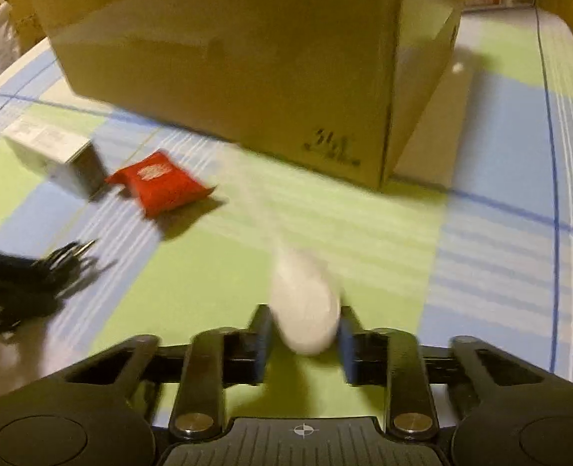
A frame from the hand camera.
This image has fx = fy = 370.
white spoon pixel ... (x=304, y=304)
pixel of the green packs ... not visible
